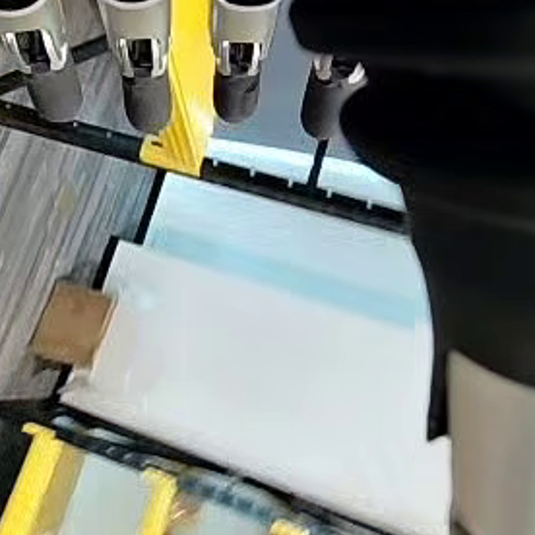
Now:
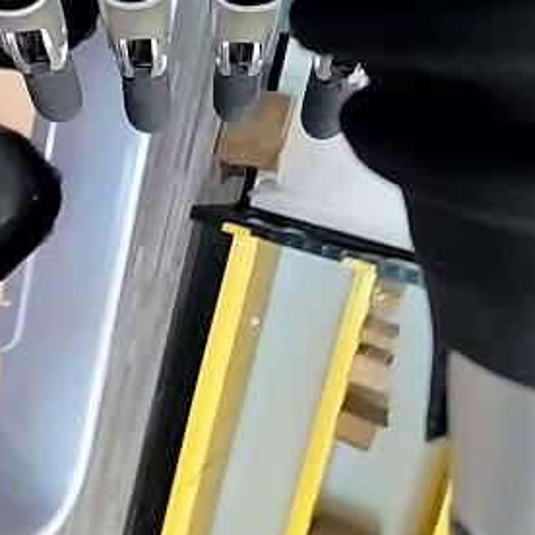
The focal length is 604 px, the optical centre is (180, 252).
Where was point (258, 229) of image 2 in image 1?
[63, 432]
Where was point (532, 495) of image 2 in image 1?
on the gripper
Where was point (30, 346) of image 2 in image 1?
out of view
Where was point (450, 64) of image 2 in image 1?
on the gripper
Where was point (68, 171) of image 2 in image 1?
out of view
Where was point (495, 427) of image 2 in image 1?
on the gripper
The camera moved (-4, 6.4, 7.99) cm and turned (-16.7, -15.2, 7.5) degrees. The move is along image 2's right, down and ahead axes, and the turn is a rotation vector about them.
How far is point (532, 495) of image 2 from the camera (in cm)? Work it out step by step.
In image 1: it moves with the camera, so can't triangulate
Depth ≈ 6.3 cm
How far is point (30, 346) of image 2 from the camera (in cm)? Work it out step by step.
In image 1: out of view, so can't triangulate
Depth ≈ 51.6 cm
